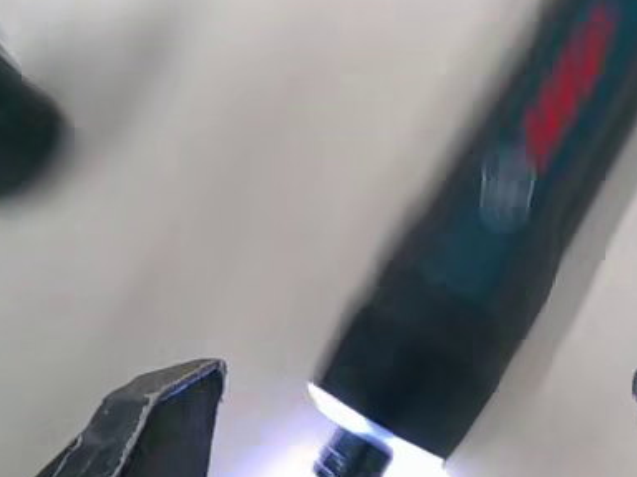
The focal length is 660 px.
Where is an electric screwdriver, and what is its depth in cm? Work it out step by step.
Position in the image: (423, 350)
Edges: (404, 234), (535, 318)
Span in pixels = √((535 − 404)² + (318 − 234)²) = 156 px
Physical span ≈ 3.3 cm
Distance = focal length × physical span / span in pixels = 660 × 3.3 / 156 = 14.0 cm
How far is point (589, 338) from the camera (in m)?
0.14
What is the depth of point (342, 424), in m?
0.14
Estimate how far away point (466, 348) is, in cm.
12.9
